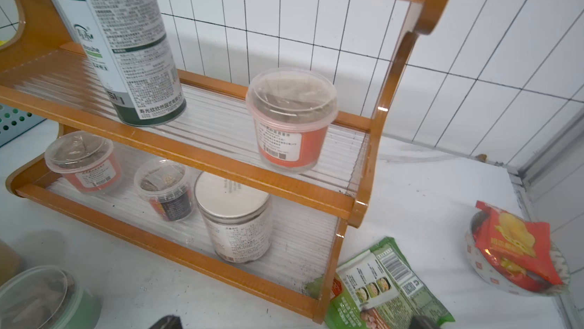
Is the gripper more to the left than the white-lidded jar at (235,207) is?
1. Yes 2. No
2.
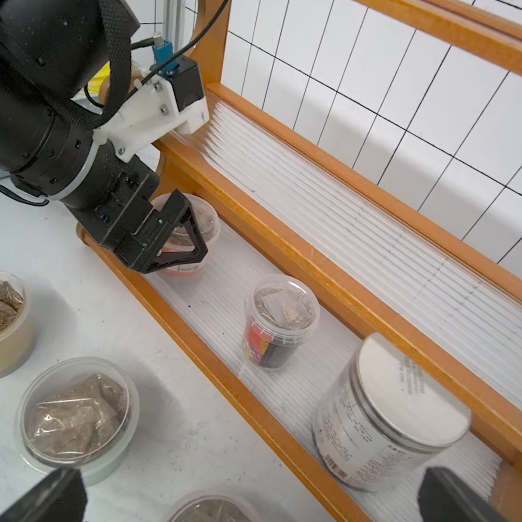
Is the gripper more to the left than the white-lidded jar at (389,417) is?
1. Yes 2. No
1.
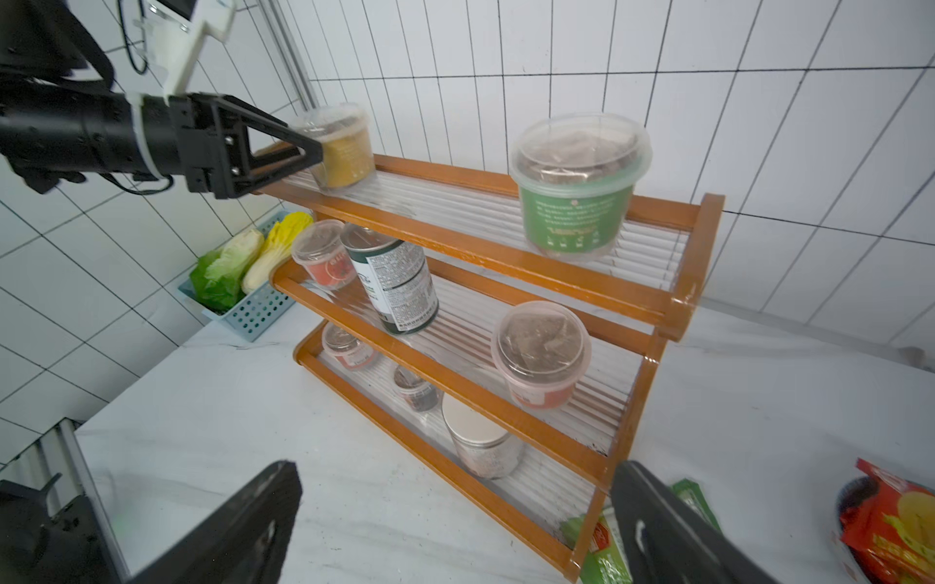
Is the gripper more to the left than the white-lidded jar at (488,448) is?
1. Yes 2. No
1.
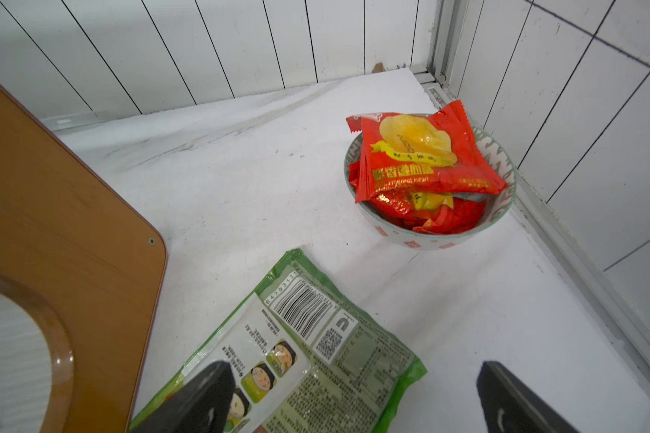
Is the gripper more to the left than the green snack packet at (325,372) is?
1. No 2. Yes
1.
